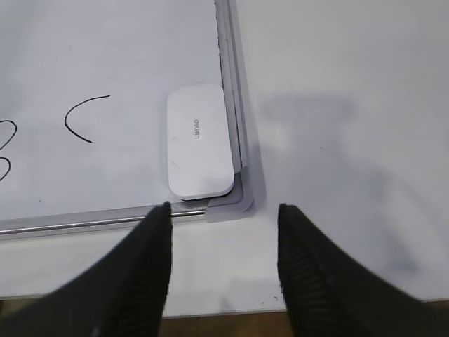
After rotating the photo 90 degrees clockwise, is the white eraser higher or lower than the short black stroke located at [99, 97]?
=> lower
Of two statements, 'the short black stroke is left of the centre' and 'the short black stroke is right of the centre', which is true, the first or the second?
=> the first
